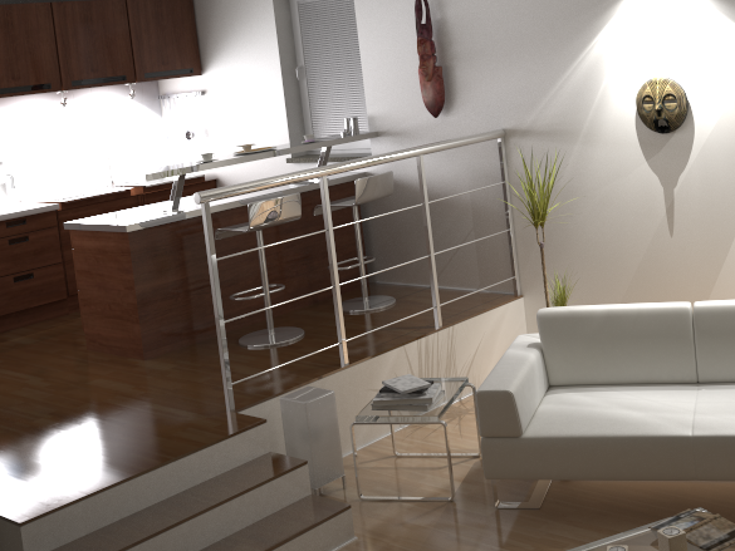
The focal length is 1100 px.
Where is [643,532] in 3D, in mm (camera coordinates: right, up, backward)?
(986, -906, -4042)

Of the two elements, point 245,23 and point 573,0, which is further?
point 245,23

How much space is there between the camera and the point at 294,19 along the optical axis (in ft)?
26.3

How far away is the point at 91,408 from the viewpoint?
18.8 ft

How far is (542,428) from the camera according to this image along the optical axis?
4.79 metres

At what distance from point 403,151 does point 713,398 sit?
2.19 meters

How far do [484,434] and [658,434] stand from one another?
73 cm

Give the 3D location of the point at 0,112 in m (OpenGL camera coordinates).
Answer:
(-2.72, 1.22, -8.23)

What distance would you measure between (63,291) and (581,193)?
3.79 m

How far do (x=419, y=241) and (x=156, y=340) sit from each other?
189 cm

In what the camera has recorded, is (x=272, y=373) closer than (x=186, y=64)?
Yes

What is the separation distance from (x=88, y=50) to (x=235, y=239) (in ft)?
7.02

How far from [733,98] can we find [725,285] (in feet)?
3.35

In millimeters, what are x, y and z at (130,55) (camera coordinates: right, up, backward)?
(-1788, 1650, -8226)

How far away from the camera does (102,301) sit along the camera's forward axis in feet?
22.0

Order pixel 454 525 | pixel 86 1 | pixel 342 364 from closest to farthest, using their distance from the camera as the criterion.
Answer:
pixel 454 525 < pixel 342 364 < pixel 86 1

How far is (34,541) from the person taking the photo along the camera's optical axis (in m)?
4.42

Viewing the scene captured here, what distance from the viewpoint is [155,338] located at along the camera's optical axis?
6.56 m

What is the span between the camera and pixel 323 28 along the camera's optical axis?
7.85m

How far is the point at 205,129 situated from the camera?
8.84m

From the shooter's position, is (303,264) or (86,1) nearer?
(303,264)

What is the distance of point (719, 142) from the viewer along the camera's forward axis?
5.74 meters

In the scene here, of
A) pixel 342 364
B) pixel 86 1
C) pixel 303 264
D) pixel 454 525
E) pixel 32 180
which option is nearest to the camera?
pixel 454 525
